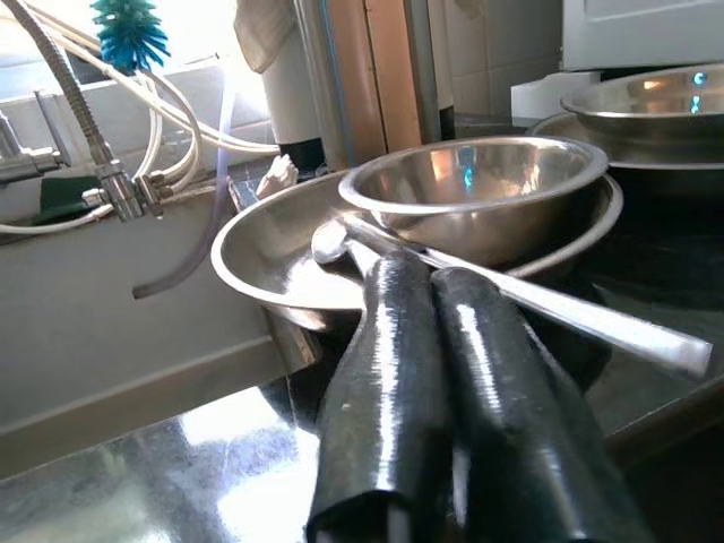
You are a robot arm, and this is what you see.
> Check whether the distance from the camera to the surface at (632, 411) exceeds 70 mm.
Yes
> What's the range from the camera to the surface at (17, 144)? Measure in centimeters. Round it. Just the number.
48
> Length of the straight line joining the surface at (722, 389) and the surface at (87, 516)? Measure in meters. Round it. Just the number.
0.19
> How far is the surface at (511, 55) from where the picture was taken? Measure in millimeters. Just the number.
688
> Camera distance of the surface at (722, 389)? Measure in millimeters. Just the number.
135
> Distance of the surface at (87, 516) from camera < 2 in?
No
